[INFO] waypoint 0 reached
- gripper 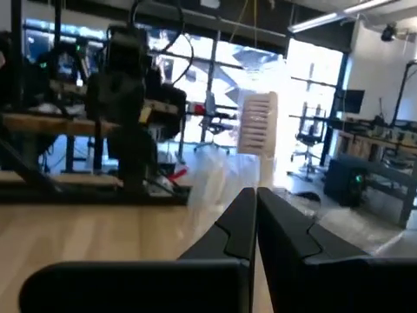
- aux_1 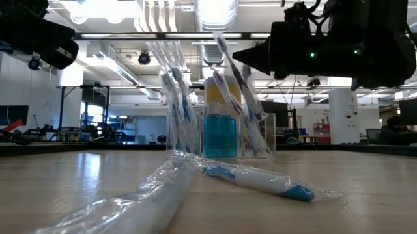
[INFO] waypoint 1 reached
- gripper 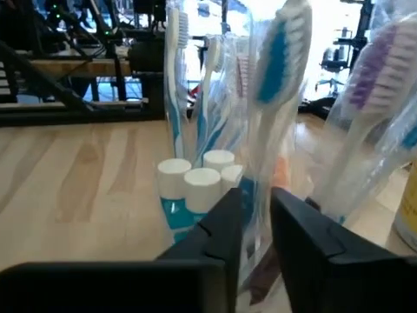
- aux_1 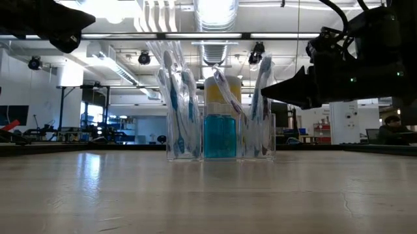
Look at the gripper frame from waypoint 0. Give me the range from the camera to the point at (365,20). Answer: It's 4.24m away.
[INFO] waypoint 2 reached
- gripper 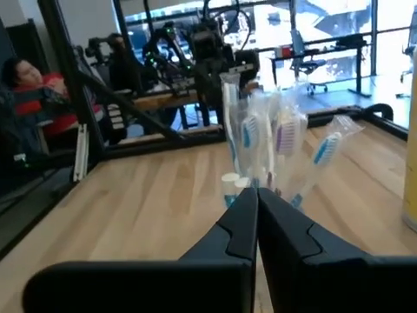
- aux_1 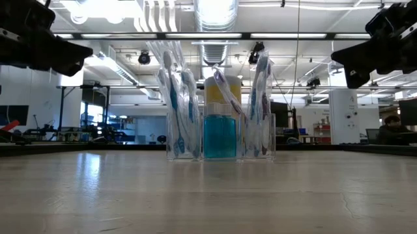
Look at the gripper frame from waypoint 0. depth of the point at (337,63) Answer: About 4.56m from the camera.
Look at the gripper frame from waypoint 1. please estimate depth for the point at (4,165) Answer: Close to 0.40m.
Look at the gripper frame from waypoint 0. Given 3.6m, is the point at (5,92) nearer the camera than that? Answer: Yes
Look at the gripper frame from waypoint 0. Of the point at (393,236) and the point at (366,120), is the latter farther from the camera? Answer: Yes
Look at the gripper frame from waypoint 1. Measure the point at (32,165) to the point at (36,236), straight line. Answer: Best guess: 0.17m.
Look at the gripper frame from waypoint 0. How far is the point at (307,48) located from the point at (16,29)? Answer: About 4.07m, straight-line.
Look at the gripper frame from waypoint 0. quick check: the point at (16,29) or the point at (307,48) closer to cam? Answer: The point at (16,29) is nearer the lens.
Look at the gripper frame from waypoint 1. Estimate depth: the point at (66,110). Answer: Close to 0.58m.
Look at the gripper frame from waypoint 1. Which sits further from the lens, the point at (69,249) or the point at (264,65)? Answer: The point at (69,249) is deeper.
